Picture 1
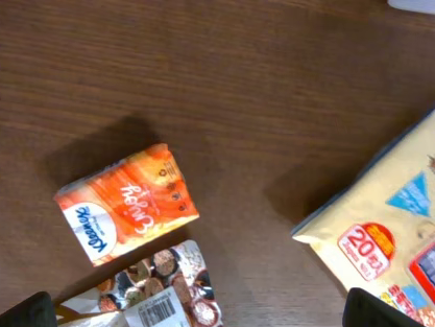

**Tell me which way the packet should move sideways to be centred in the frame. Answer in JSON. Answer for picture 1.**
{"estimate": "right"}

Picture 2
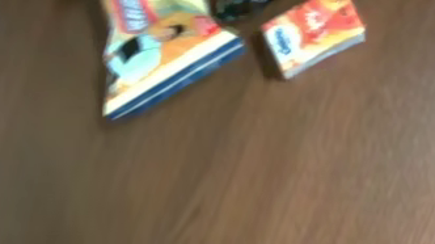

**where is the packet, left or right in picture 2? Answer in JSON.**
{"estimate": "right"}

